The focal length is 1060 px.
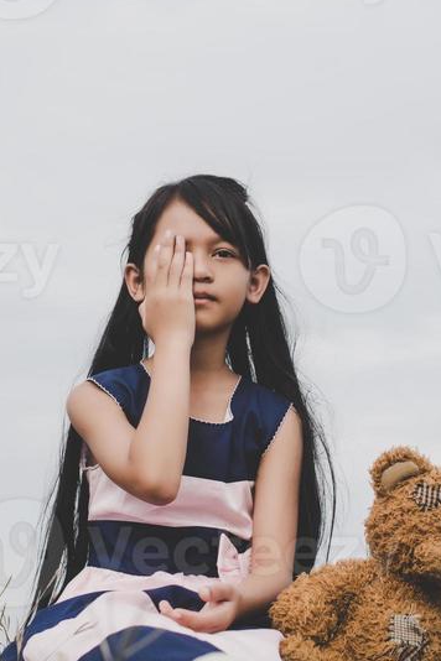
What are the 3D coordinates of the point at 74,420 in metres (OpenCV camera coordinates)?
(-0.48, 0.30, 3.53)

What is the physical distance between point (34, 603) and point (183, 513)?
0.75 meters

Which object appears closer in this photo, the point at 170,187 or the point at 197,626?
the point at 197,626

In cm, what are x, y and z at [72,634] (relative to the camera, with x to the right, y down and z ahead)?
(-41, 85, 303)

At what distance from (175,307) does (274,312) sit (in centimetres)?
76

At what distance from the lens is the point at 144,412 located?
3212 millimetres

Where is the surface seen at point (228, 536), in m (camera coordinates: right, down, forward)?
(0.03, 0.69, 3.57)

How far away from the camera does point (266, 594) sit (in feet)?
10.9

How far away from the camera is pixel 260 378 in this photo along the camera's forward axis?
405cm

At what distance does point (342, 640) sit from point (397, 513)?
1.38 ft

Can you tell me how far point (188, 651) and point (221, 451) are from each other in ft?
3.24

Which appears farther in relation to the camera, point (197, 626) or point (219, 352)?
point (219, 352)

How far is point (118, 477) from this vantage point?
10.6 feet

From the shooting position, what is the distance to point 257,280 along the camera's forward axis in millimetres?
3853

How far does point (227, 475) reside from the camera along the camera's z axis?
3.62 meters

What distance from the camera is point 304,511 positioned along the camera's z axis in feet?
12.7

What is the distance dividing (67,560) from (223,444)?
2.58 feet

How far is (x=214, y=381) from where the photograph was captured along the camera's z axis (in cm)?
378

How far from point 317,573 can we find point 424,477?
0.45 metres

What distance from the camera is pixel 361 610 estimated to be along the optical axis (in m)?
3.32
